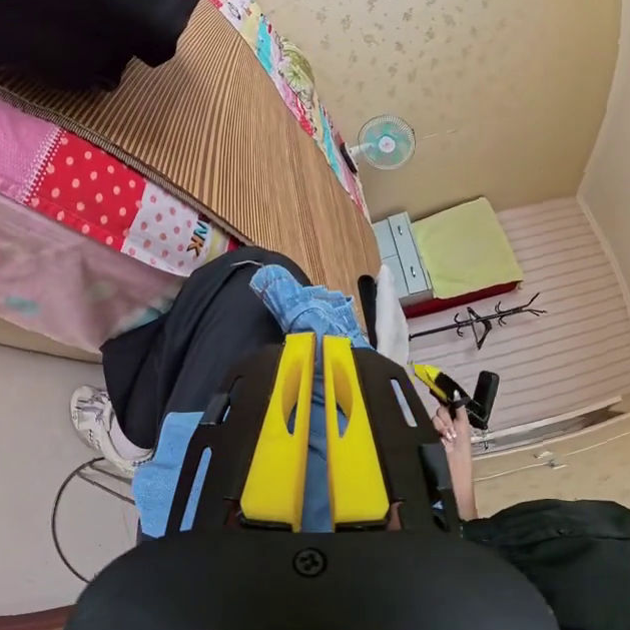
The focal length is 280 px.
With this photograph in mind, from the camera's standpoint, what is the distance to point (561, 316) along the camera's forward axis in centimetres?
233.4

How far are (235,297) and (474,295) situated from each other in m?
2.96

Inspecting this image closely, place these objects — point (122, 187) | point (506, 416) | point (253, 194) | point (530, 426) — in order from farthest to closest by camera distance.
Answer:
point (506, 416)
point (530, 426)
point (253, 194)
point (122, 187)

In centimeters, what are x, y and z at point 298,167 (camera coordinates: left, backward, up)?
(5.6, -89.2, 50.0)

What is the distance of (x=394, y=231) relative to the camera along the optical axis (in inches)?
115.82

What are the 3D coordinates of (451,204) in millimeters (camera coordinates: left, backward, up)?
(-1519, -2850, 1273)

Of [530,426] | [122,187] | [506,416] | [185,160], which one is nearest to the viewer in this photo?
[122,187]

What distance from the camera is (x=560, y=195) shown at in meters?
2.51

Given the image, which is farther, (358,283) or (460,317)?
(460,317)

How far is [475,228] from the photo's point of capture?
8.781ft

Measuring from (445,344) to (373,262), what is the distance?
1.86 m

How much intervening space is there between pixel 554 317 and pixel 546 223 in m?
1.15

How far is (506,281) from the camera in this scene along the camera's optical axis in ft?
8.05

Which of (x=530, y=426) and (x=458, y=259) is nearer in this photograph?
(x=530, y=426)

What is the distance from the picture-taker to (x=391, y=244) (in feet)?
9.60

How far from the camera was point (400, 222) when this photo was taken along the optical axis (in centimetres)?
293.6

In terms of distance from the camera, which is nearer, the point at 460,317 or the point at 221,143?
the point at 221,143

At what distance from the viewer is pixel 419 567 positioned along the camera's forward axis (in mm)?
39

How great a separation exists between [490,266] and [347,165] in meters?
1.79

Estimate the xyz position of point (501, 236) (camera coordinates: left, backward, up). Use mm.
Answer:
(-1944, -2532, 865)

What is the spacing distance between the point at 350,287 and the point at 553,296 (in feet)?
9.34

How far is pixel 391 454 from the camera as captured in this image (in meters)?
0.07

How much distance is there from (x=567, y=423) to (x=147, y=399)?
269.7cm
